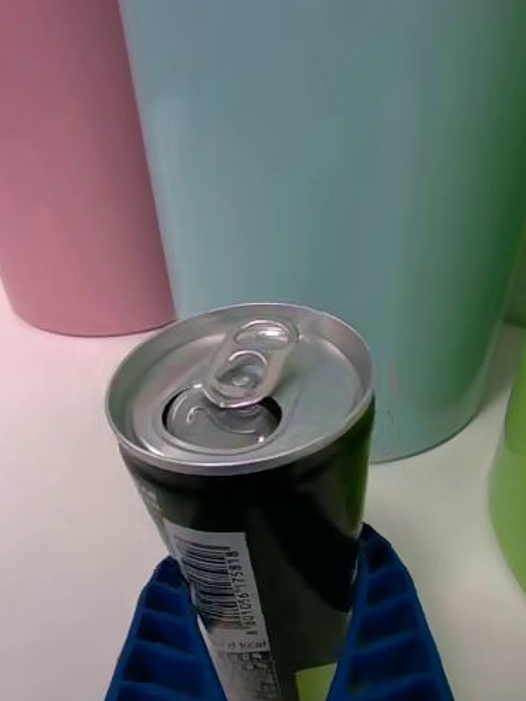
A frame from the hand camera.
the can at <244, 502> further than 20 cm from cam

No.

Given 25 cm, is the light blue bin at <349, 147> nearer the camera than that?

Yes.

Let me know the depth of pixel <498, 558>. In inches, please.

Approximately 7.3 in.

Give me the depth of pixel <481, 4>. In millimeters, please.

Approximately 140 mm.

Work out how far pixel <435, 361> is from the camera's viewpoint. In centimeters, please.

Approximately 20.5 cm.

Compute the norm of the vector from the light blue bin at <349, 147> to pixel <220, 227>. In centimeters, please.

Approximately 5.0 cm.

